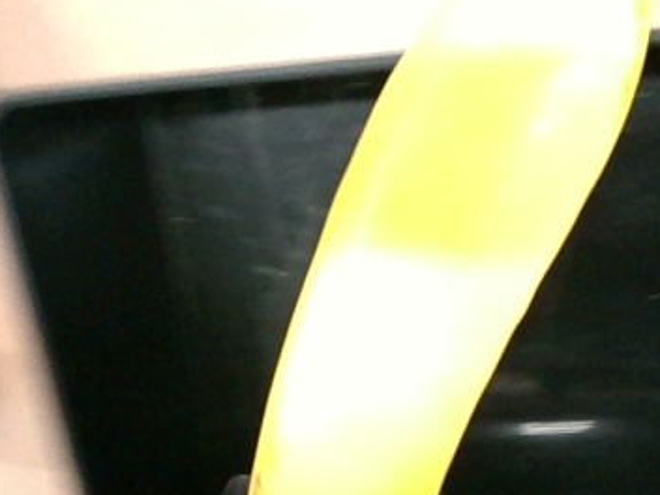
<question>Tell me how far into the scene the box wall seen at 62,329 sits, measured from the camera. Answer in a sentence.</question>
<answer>In camera coordinates, the box wall seen at 62,329 has a depth of 26.0 cm.</answer>
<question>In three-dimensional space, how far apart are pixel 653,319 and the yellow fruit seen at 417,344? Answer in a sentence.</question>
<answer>The distance separating pixel 653,319 and the yellow fruit seen at 417,344 is roughly 23.7 cm.</answer>
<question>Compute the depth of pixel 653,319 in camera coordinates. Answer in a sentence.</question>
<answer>The range from the camera to pixel 653,319 is 31.0 cm.</answer>
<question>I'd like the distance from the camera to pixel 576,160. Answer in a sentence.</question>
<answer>The z-distance from the camera to pixel 576,160 is 9.9 cm.</answer>
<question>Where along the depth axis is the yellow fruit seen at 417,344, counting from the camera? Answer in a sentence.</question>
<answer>The yellow fruit seen at 417,344 has a depth from the camera of 11.2 cm.</answer>
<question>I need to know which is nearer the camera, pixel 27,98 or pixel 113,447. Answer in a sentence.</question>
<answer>When pixel 27,98 and pixel 113,447 are compared by distance to the camera, the closer is pixel 27,98.</answer>
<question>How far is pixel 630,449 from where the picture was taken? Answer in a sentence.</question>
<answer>Pixel 630,449 has a depth from the camera of 33.1 cm.</answer>
